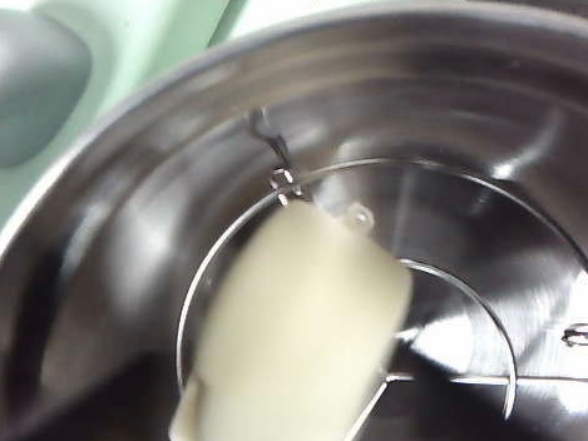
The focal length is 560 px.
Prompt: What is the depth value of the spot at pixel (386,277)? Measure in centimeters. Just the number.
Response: 10.8

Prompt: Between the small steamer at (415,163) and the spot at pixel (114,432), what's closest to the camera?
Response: spot at pixel (114,432)

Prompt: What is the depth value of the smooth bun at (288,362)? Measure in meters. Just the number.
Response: 0.103

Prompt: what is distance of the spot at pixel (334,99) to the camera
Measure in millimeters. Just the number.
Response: 106

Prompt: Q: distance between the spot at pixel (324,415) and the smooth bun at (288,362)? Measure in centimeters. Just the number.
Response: 1.2

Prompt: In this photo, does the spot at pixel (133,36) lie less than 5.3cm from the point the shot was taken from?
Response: No

